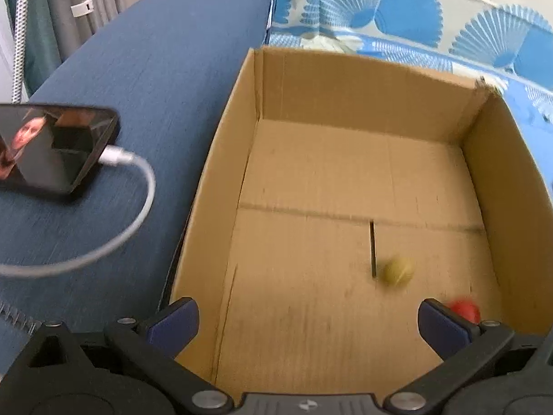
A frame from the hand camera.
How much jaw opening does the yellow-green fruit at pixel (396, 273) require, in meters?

0.031

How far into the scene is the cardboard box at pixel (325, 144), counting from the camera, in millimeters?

384

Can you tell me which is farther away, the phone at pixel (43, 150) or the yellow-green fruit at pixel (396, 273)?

yellow-green fruit

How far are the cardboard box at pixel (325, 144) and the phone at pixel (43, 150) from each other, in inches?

11.5

